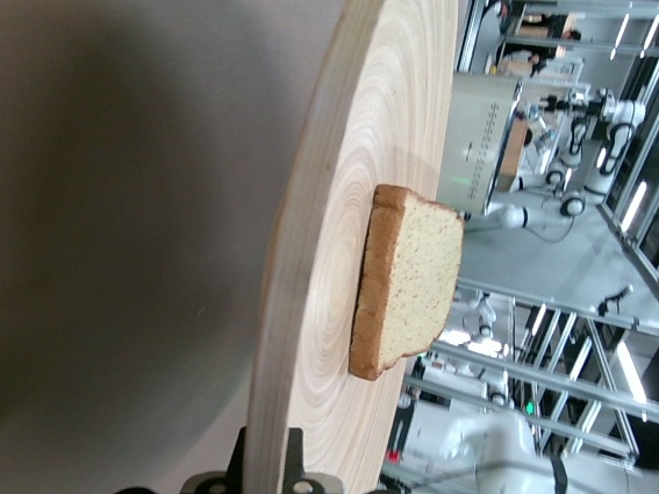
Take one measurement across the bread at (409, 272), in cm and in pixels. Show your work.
Real span: about 9.5 cm
Edges: (392, 366), (423, 198)
Apparent span = sqrt((423 - 392)^2 + (366 - 198)^2) = 171 px
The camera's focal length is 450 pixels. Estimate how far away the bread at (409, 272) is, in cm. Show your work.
Depth = focal length * real span / apparent span = 450 * 9.5 / 171 = 25.0 cm
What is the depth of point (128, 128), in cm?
20.9
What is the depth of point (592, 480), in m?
0.804
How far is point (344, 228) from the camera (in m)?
0.191
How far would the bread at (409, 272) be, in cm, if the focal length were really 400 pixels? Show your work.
Depth = focal length * real span / apparent span = 400 * 9.5 / 171 = 22.2 cm
